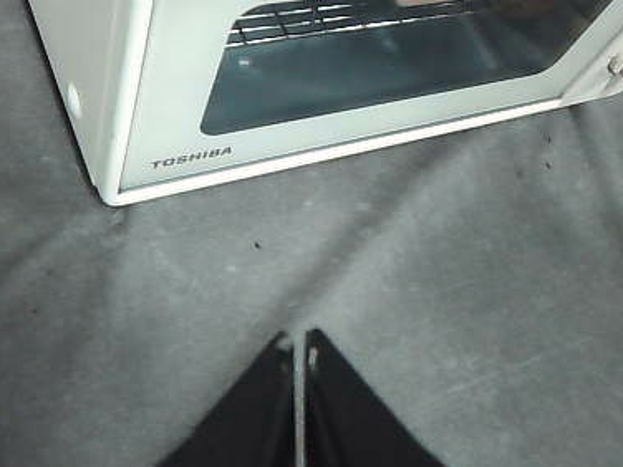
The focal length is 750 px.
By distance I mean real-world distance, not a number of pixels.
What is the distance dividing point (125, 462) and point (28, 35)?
9.85 inches

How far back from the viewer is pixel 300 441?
9.32 inches

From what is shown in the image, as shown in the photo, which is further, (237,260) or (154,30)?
(237,260)

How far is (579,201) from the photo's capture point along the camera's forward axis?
0.50m

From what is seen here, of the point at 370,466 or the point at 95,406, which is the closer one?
the point at 370,466

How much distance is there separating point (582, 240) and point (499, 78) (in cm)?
12.4

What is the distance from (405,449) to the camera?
0.277ft

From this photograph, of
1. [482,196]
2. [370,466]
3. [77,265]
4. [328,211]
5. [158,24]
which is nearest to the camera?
[370,466]

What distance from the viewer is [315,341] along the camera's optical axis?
4.86 inches

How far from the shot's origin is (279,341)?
0.403 feet

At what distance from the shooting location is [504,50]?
459 mm

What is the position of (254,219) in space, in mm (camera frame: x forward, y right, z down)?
(419, -32, -8)

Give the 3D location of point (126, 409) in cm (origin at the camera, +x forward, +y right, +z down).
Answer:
(35.0, -8.4, 8.0)

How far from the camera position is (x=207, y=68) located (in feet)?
0.97

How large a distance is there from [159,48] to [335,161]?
199mm

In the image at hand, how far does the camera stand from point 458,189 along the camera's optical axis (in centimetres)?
47.5

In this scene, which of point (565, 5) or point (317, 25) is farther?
point (317, 25)

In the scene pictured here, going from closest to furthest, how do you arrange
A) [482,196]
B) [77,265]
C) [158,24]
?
1. [158,24]
2. [77,265]
3. [482,196]

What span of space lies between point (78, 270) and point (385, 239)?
172 millimetres

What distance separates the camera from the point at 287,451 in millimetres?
102

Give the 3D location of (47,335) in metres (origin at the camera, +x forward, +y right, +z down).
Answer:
(0.354, -0.123, 0.047)

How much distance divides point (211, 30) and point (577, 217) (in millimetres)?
311

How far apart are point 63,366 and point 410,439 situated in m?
0.29
